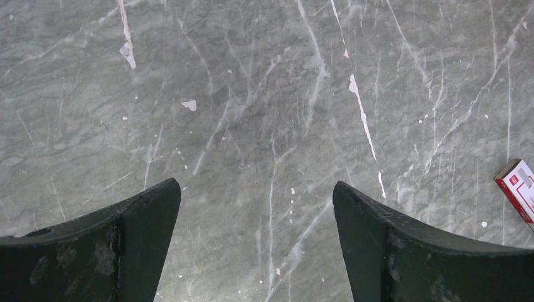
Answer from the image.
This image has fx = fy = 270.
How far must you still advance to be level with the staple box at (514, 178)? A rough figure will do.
About 10 centimeters along the axis.
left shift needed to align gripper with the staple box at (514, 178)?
nope
